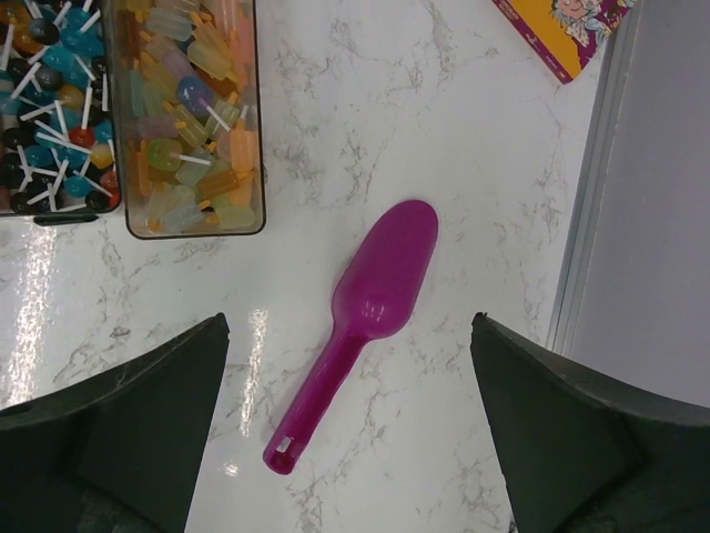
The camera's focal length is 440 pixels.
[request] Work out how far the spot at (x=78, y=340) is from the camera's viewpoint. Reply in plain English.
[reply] 30 centimeters.
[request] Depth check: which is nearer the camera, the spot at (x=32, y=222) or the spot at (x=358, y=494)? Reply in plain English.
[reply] The spot at (x=32, y=222) is nearer.
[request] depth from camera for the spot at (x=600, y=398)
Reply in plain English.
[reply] Its depth is about 8 centimeters.
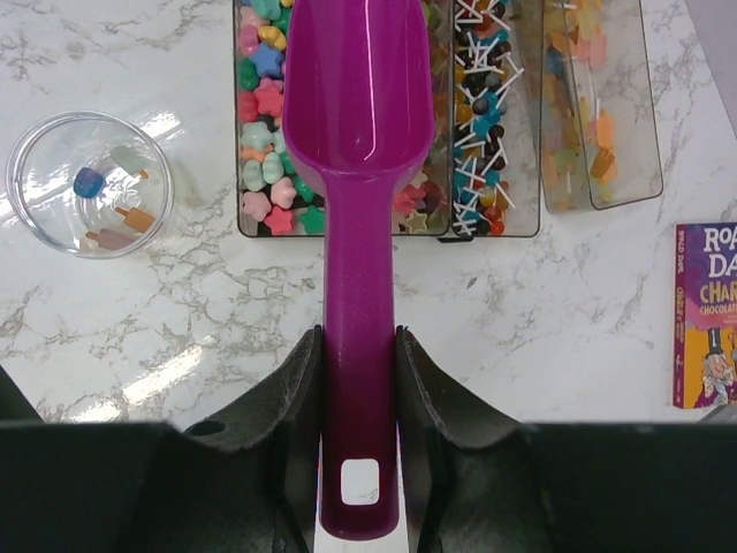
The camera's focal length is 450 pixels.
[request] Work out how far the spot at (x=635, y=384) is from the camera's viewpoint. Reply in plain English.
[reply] 47 centimeters.
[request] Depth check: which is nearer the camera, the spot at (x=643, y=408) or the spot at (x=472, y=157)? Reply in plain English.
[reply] The spot at (x=472, y=157) is nearer.
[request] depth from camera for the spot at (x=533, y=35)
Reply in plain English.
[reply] Its depth is about 40 centimeters.
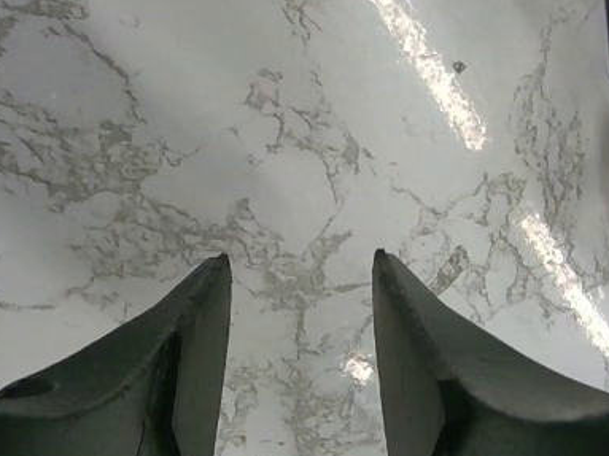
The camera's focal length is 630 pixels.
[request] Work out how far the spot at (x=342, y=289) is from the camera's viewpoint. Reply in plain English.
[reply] 20 centimeters.
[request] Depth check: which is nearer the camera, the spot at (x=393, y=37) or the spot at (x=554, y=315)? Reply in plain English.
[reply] The spot at (x=393, y=37) is nearer.
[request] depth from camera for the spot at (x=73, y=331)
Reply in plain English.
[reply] Its depth is about 18 centimeters.
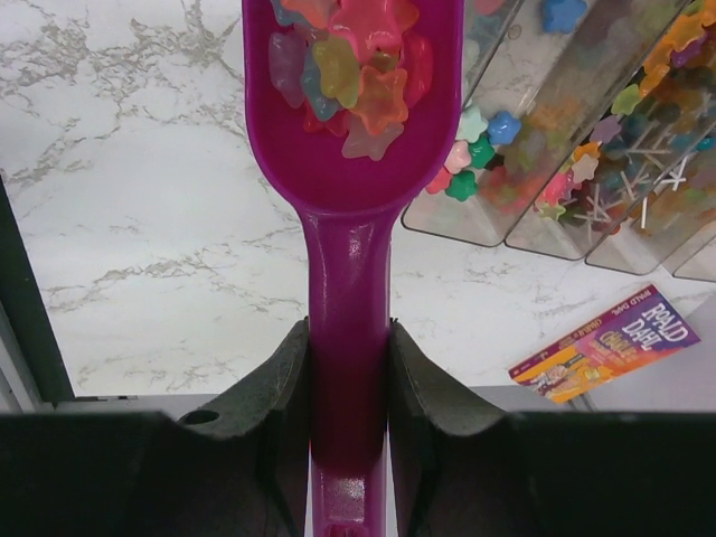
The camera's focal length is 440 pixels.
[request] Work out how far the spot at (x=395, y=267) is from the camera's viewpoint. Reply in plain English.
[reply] 39 centimeters.
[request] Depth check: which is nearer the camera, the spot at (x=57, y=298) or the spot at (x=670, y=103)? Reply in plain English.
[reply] The spot at (x=670, y=103) is nearer.
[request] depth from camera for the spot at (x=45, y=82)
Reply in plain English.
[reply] Its depth is about 23 centimeters.
